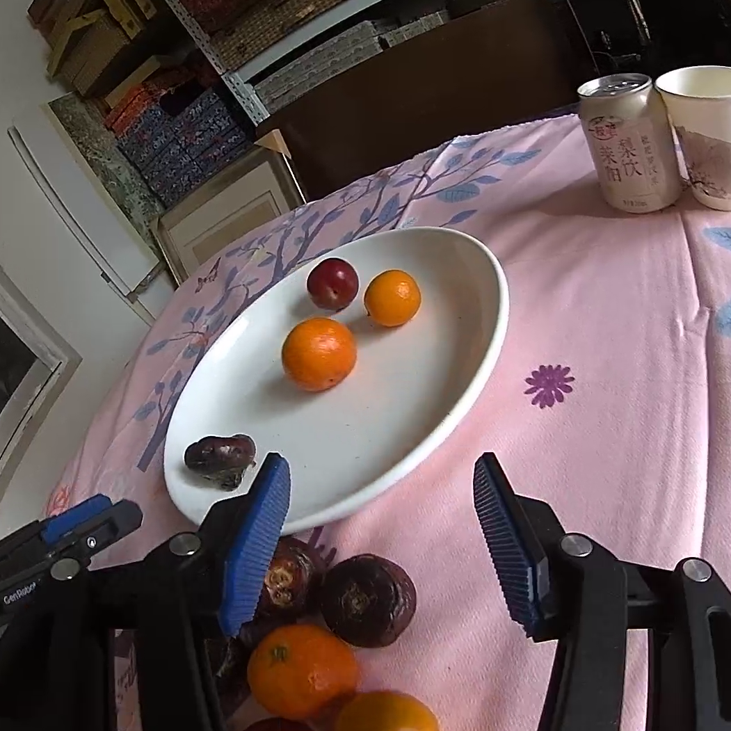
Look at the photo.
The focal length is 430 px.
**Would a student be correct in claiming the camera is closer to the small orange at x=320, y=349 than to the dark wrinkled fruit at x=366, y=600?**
no

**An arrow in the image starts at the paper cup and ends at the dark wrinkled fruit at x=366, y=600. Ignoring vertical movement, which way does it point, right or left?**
left

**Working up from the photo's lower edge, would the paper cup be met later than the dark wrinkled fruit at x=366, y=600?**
yes

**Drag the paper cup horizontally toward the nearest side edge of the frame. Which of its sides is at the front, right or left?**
right

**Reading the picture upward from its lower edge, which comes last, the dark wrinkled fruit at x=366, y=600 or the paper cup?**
the paper cup

